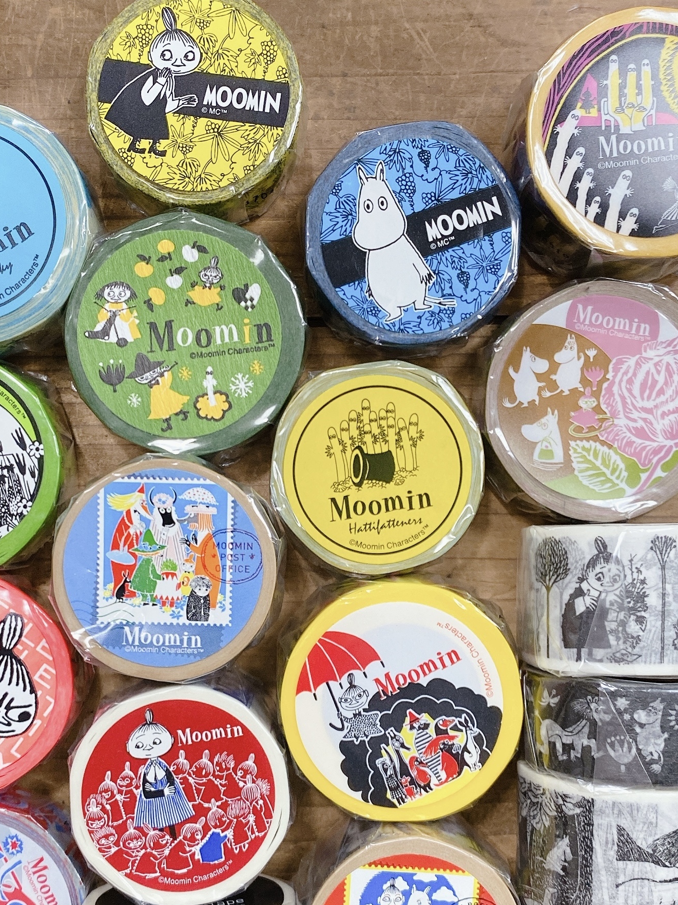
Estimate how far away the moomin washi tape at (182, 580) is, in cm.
26.3
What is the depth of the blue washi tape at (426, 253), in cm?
26.7
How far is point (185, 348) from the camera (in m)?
0.257
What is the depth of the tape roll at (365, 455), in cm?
26.8
